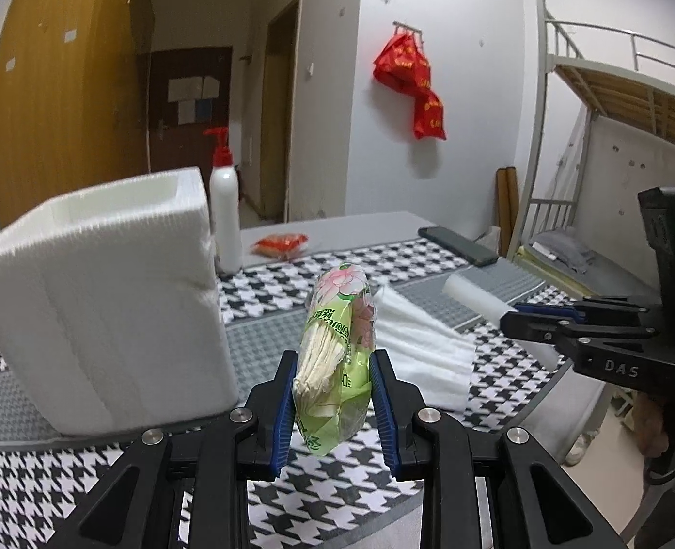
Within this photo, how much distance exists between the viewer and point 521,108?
1844mm

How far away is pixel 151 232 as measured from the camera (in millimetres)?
128

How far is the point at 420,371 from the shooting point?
257 mm

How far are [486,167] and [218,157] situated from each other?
6.907ft

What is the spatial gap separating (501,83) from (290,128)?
1625mm

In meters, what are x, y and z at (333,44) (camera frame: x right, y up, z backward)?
(-0.020, 1.271, -1.291)

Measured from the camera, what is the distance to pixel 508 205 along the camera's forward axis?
2.10 meters

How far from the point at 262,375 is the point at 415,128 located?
1.57 m

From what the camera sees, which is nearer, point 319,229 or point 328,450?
point 328,450

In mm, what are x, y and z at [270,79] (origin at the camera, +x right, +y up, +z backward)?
(-612, 1807, -2294)

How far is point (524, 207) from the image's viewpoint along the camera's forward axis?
1.25 metres

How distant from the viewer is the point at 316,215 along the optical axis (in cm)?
183.7

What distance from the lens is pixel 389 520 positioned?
0.457 ft

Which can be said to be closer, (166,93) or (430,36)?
(430,36)

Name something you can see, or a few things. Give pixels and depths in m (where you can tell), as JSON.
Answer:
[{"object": "green tissue pack", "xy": [337, 355], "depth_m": 0.100}, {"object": "counter", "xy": [40, 476]}, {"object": "foam box", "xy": [103, 302], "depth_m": 0.127}]

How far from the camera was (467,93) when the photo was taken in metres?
1.54

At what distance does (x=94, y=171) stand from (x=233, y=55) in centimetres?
283.2

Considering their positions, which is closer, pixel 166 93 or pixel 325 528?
pixel 325 528
